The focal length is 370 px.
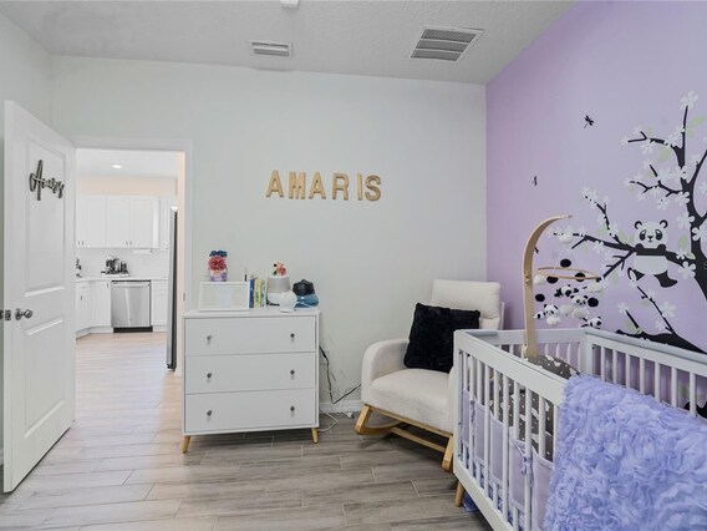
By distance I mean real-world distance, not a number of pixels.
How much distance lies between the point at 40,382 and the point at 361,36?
2.84m

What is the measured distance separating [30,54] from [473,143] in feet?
10.3

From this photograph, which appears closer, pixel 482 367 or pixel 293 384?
pixel 482 367

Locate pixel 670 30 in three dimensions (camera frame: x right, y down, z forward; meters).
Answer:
(1.31, -0.97, 1.52)

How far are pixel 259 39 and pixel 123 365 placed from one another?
11.6 feet

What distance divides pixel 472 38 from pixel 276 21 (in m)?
1.23

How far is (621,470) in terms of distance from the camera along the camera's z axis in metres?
0.85

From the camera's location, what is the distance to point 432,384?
7.23ft

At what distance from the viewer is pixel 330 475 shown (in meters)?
1.98

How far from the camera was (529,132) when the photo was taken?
245 centimetres

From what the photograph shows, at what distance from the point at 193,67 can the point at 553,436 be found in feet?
10.1

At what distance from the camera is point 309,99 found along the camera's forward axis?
2778 mm

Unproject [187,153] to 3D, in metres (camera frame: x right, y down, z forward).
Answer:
(-1.22, -0.82, 2.67)

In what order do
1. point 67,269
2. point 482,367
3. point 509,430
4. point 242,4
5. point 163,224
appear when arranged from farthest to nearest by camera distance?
point 163,224, point 67,269, point 242,4, point 482,367, point 509,430

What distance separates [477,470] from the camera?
1.61 m

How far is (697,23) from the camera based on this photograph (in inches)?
55.9

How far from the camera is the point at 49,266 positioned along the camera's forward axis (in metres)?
2.20

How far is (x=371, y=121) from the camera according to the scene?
9.35 ft

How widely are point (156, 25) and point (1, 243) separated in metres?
1.58

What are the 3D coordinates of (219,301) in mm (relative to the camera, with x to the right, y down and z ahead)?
(-875, 232, 2386)

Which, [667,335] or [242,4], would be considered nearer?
[667,335]

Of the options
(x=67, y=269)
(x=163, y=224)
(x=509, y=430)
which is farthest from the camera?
(x=163, y=224)
